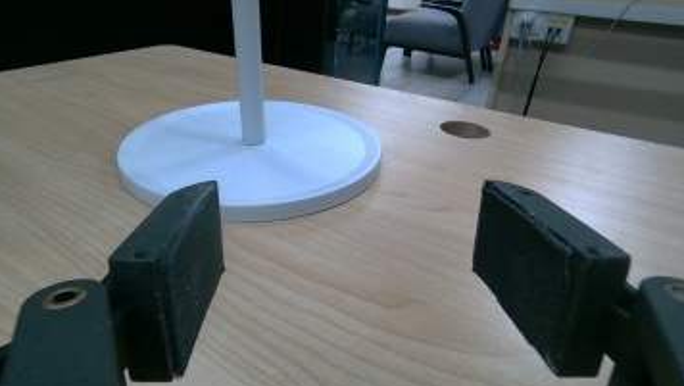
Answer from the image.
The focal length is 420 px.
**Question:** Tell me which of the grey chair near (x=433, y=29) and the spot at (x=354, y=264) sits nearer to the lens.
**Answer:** The spot at (x=354, y=264).

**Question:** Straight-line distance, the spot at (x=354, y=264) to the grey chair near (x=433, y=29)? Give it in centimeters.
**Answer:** Around 329.6 centimeters.

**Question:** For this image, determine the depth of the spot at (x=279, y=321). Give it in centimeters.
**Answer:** Roughly 19.0 centimeters from the viewpoint.

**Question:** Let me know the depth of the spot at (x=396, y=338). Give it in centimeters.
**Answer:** Roughly 18.7 centimeters from the viewpoint.

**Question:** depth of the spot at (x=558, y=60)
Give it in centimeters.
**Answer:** I'd estimate 136.8 centimeters.

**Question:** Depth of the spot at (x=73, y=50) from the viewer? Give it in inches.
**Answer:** It's 45.9 inches away.

